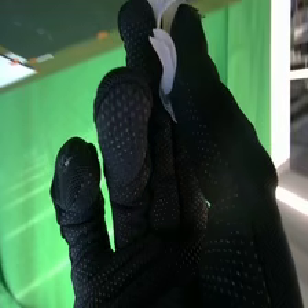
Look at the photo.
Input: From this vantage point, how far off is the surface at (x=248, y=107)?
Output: 95.9 cm or so.
